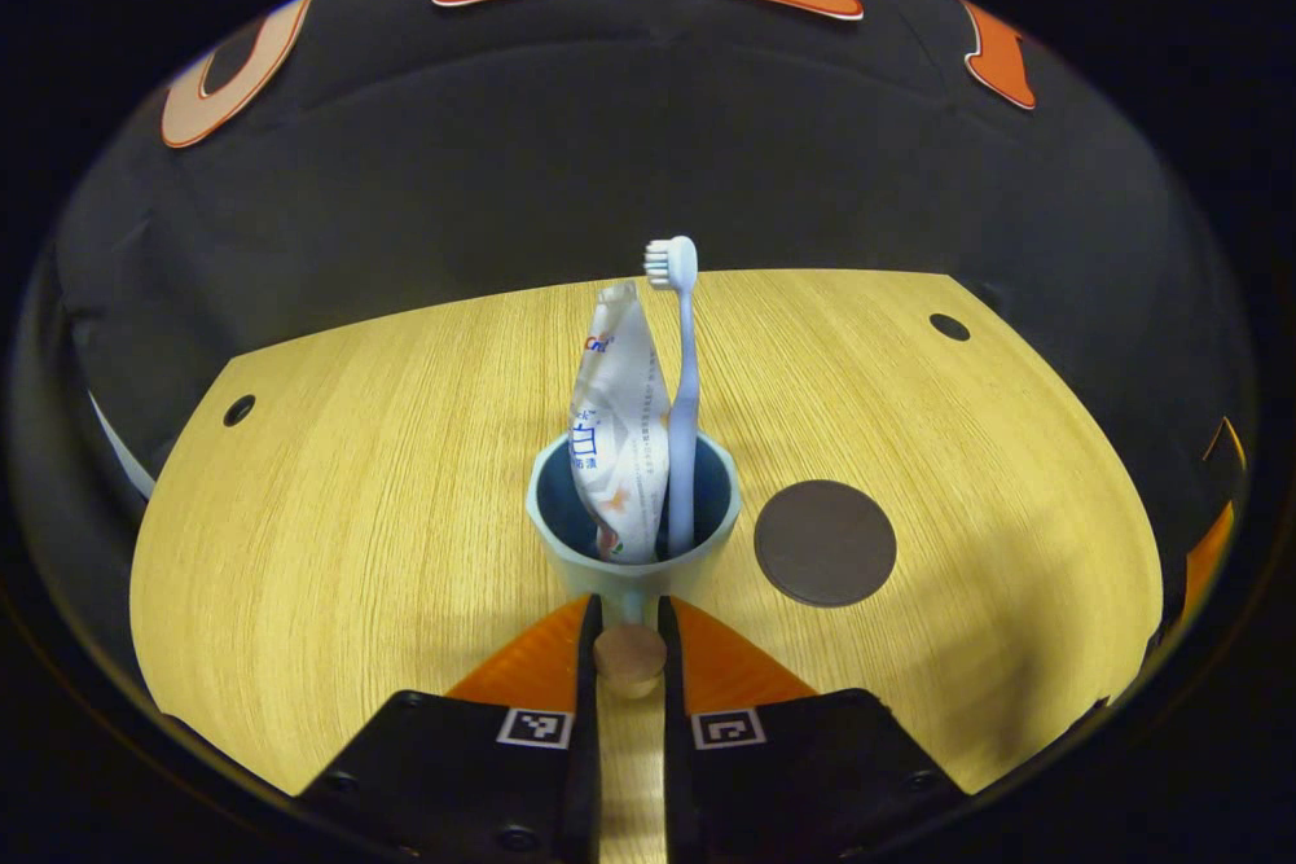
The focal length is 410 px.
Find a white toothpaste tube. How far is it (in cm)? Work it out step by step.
Pixel: (620, 397)
Opposite edges: (573, 421), (667, 423)
Span in pixels = √((667 - 573)² + (423 - 421)²) = 94 px
Physical span ≈ 3.2 cm
Depth = focal length × physical span / span in pixels = 410 × 3.2 / 94 = 14.0 cm
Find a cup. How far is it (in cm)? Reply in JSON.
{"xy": [625, 584], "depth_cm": 13.2}
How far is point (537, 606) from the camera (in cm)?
20.3
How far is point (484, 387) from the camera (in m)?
0.330
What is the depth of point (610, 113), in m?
0.268
